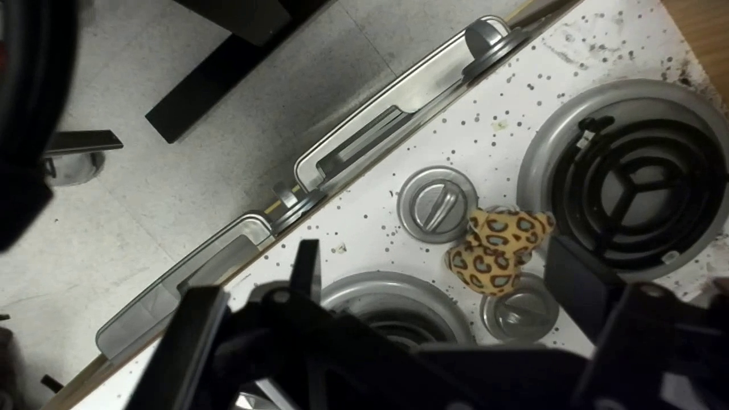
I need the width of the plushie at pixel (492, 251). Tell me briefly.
4 cm, roughly.
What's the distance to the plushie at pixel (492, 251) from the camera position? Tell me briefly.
Close to 26 cm.
